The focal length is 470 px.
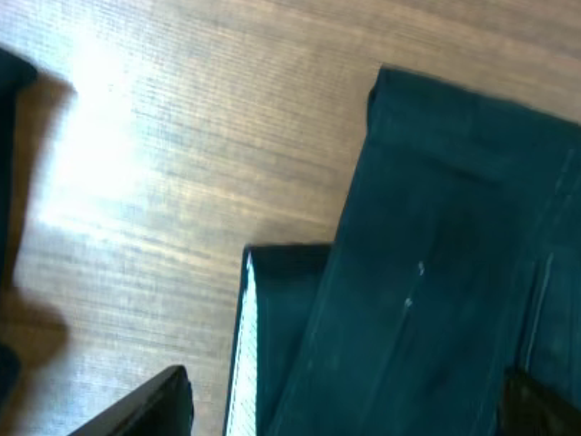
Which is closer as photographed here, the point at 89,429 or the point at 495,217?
the point at 89,429

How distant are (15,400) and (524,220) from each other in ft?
0.72

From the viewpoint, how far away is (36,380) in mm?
188

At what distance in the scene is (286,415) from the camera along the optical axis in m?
0.19

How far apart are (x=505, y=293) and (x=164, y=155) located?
0.15 m

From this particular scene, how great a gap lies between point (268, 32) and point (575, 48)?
5.44 inches

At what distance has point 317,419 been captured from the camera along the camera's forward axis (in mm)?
189

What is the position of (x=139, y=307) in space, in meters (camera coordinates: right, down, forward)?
(-0.058, 0.035, 0.189)

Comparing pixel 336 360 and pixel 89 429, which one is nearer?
pixel 89 429

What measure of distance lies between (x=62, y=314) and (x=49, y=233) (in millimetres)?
31

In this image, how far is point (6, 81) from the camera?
6.69 inches

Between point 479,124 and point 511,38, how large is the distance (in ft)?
0.14

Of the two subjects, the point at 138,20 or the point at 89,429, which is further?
the point at 138,20

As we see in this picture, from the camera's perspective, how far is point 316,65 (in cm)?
19.1

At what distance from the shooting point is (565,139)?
194 millimetres

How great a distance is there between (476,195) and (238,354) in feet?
0.39

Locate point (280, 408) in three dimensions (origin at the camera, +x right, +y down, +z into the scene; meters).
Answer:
(-0.004, 0.076, 0.186)

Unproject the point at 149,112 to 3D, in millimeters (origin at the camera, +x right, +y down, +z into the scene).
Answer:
(-53, -40, 187)

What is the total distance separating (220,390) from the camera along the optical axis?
7.58 inches

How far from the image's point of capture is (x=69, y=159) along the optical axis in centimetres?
18.6

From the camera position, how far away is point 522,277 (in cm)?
19.7
